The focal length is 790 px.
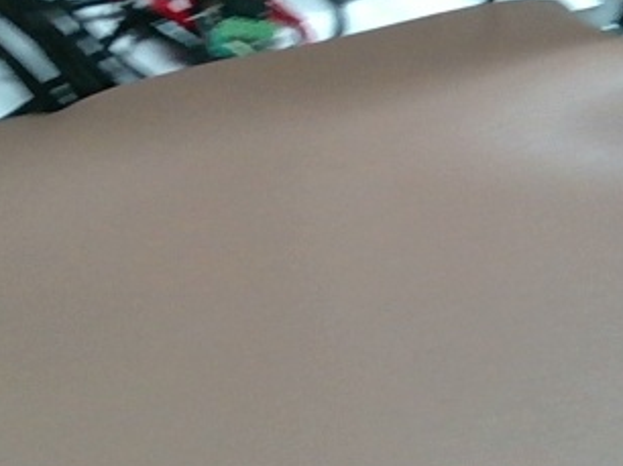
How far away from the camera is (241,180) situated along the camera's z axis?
30.1cm

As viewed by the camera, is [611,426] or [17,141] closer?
[611,426]

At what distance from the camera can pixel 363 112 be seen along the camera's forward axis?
332 mm

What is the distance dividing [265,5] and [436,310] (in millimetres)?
174

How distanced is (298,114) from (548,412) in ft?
0.503

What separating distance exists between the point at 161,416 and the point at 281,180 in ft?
0.345

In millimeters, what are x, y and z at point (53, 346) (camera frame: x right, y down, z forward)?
(-81, 36, 249)

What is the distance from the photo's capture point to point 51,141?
0.302 meters

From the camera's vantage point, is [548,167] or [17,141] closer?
[17,141]

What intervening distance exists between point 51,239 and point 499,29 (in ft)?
0.761

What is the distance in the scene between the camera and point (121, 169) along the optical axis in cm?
29.7

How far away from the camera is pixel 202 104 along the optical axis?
323mm

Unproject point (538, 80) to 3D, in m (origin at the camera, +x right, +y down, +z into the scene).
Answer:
(0.103, -0.070, 0.359)

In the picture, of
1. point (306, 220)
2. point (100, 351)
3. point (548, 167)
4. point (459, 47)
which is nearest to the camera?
point (100, 351)

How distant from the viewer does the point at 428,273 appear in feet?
0.934

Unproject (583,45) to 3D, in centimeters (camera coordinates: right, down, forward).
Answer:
(13.1, -9.0, 37.7)

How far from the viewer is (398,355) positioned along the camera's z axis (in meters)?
0.262

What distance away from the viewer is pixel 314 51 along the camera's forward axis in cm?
35.3

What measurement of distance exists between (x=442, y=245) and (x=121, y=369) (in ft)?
0.407

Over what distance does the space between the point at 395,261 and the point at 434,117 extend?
81mm

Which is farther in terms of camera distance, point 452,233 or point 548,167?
point 548,167

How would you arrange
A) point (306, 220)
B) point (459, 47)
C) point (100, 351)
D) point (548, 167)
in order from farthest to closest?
point (459, 47) → point (548, 167) → point (306, 220) → point (100, 351)

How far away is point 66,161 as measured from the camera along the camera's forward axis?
296 mm
